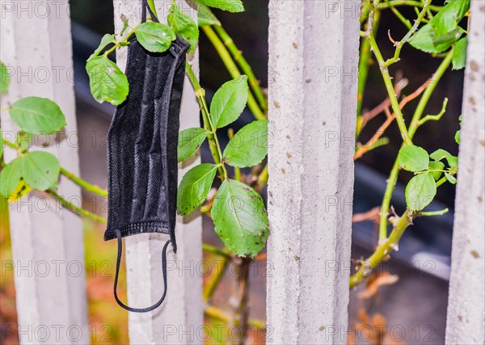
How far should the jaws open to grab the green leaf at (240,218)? ~43mm
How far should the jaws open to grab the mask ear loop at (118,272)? ~45mm
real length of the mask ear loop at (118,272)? ~74mm
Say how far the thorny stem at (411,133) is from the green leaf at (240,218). ~189mm
